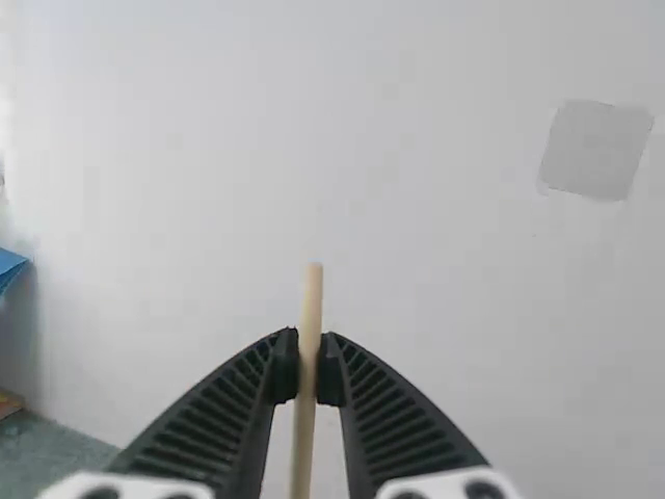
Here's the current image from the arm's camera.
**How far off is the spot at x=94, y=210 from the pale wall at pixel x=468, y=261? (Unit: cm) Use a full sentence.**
The actual distance between the pale wall at pixel x=468, y=261 and the spot at x=94, y=210 is close to 35.0 cm.

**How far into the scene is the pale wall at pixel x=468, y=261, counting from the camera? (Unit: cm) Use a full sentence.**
Relative to the camera, the pale wall at pixel x=468, y=261 sits at a depth of 34.5 cm.

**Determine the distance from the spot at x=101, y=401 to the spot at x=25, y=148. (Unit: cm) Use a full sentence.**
The distance from the spot at x=101, y=401 to the spot at x=25, y=148 is 27.3 cm.

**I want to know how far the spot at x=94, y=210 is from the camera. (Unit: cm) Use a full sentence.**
The spot at x=94, y=210 appears at a camera distance of 45.1 cm.

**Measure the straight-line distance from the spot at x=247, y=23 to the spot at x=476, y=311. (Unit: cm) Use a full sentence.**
From the spot at x=247, y=23 to the spot at x=476, y=311 it is 27.7 cm.

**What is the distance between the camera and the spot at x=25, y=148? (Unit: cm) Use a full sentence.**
Measured from the camera, the spot at x=25, y=148 is 46.1 cm away.

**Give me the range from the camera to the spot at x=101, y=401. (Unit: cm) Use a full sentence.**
In camera coordinates, the spot at x=101, y=401 has a depth of 50.8 cm.

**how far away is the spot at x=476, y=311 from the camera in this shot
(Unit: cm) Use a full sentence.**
In this image, the depth of the spot at x=476, y=311 is roughly 35.2 cm.

